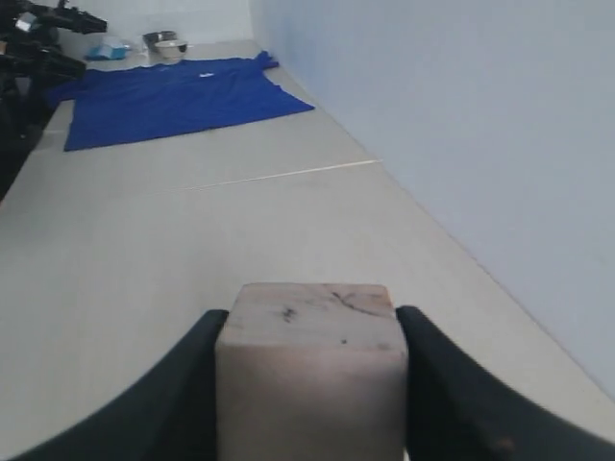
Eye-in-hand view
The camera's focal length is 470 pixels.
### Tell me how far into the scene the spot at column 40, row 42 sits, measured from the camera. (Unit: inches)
41.5

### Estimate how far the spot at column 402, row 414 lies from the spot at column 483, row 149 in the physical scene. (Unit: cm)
54.5

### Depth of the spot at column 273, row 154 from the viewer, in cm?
99.4

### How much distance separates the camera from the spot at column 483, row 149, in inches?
23.4

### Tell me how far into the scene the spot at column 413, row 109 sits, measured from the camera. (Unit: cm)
75.2

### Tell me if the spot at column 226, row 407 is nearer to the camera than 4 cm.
no

